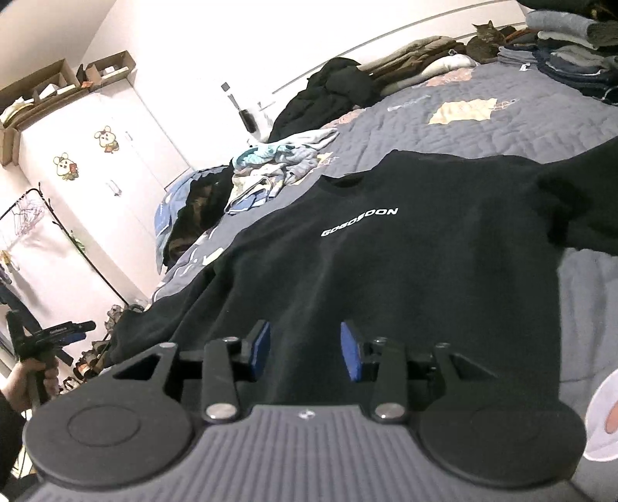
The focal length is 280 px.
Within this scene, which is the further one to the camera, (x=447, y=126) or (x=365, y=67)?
(x=365, y=67)

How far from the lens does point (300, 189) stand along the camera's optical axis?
747 millimetres

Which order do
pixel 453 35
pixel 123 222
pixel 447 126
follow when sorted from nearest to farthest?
pixel 447 126
pixel 453 35
pixel 123 222

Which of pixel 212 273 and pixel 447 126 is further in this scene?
pixel 447 126

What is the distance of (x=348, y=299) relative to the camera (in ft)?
0.970

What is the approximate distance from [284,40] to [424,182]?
1.709 meters

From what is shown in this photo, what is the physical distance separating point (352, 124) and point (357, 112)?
0.210 metres

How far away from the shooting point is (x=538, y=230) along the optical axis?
19.0 centimetres

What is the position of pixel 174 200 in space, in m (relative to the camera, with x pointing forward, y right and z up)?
(1.138, -0.569, 0.251)

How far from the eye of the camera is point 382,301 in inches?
10.56

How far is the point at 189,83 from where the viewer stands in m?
1.854

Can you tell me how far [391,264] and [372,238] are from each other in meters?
0.059

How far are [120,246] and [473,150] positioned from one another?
2.143 meters

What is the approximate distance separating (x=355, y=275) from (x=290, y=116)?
1391 mm

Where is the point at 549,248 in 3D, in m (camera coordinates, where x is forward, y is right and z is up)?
(0.173, 0.199, 0.008)

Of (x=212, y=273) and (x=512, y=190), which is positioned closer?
(x=512, y=190)

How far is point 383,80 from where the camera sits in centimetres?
114.2

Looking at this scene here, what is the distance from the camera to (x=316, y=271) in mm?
380

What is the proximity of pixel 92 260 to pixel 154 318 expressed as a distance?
5.925 feet

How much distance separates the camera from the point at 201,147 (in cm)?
225.5

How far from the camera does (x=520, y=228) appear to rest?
8.09 inches

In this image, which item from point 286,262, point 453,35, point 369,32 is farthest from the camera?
point 369,32

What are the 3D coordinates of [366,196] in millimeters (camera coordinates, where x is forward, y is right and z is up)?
(459, 99, 102)
